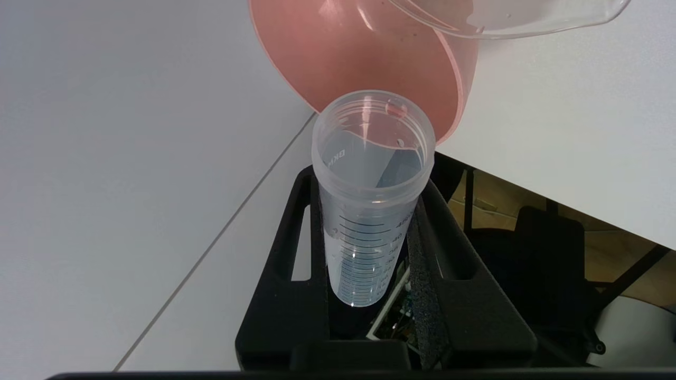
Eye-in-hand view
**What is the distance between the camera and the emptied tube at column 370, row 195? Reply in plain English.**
Somewhere near 9.7 cm.

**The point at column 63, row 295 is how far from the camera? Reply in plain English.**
Roughly 26.9 cm from the viewpoint.

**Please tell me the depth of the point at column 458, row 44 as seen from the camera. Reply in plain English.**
15.7 cm from the camera.

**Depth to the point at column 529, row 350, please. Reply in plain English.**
Depth: 6.3 cm.

